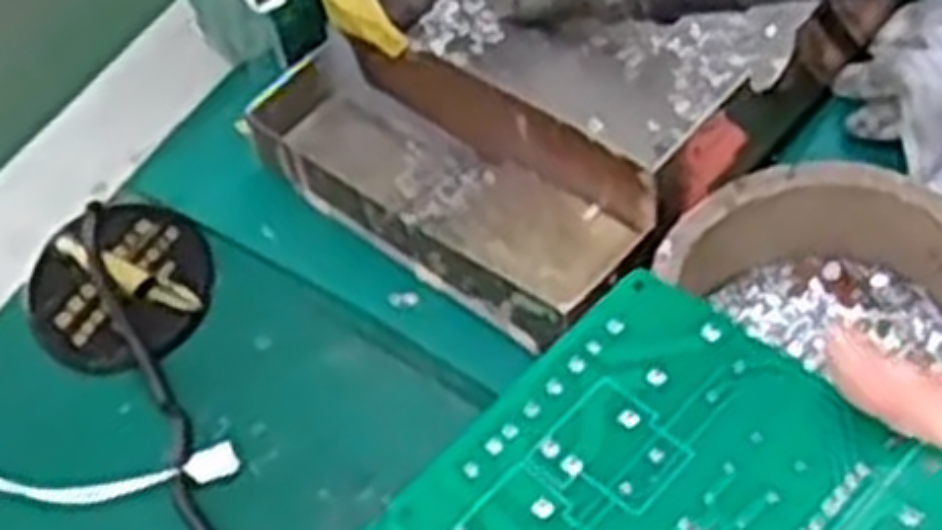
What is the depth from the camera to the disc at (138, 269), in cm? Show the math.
Edge pixels: (26, 285), (216, 285)
True size parallel to the image plane ≈ 7.2 cm
Size in the image = 216 - 26 = 190 px
Focal length ≈ 1570 px
Distance = focal length · true size / size in the image = 1570 · 7.2 / 190 = 59.5 cm
